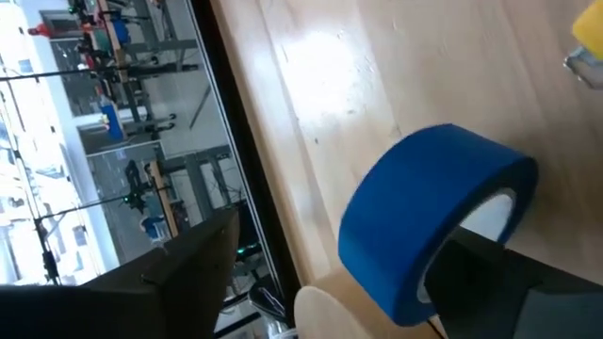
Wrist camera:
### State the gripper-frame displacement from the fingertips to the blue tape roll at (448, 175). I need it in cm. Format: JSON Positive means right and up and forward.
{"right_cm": 2.6, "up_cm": 2.9, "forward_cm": -2.7}

